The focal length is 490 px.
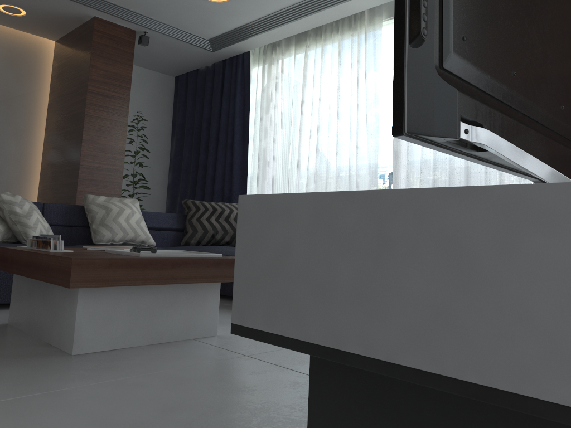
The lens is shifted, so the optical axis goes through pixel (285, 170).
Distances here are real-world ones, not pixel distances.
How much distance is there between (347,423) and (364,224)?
0.38 metres

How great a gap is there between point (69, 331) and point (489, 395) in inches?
65.2

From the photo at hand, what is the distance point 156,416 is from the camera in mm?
1192

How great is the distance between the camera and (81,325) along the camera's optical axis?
5.71ft

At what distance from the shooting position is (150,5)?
4673mm

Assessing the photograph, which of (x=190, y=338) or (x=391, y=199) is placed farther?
(x=190, y=338)

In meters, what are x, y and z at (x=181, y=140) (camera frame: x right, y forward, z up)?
(-1.38, 6.55, 0.39)

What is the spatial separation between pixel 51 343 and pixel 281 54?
411 centimetres

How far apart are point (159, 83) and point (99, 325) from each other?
5.24m

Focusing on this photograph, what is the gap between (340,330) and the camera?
58 cm

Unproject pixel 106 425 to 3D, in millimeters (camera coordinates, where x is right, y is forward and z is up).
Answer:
(-407, 1121, -582)

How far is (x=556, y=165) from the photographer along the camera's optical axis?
1002 millimetres

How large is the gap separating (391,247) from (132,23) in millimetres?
5120

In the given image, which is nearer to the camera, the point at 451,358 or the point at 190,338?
the point at 451,358

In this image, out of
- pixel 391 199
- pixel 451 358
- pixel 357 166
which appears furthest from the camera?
pixel 357 166

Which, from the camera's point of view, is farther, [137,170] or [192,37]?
[137,170]

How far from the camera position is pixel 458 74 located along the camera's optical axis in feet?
2.42

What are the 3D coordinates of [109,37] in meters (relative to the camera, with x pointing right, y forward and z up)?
(-1.81, 5.05, 1.36)

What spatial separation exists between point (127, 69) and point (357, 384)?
4.95 metres

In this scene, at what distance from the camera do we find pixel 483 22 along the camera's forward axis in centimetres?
80

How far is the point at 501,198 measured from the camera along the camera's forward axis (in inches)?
18.4

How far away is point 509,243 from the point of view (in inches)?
18.0

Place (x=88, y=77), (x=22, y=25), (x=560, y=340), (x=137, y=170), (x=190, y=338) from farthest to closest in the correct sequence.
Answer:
(x=137, y=170)
(x=22, y=25)
(x=88, y=77)
(x=190, y=338)
(x=560, y=340)
